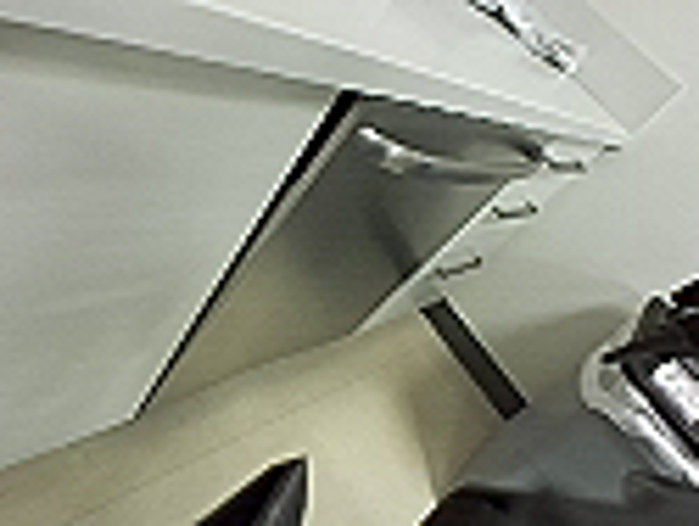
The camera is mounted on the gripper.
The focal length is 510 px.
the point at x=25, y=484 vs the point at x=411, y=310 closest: The point at x=25, y=484.
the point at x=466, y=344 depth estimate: 1.76 m.
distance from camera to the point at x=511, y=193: 1.18 m.
